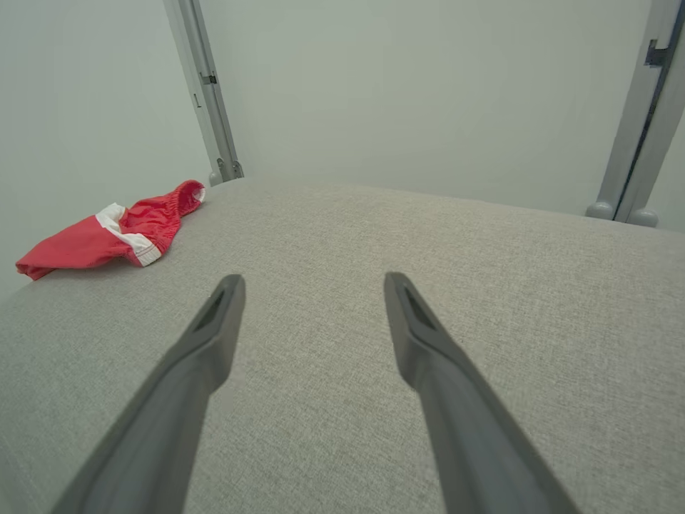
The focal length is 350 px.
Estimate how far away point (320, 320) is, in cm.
28.1
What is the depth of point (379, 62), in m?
0.745
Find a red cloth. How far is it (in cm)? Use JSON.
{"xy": [116, 238], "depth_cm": 38.4}
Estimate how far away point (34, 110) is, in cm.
67.9
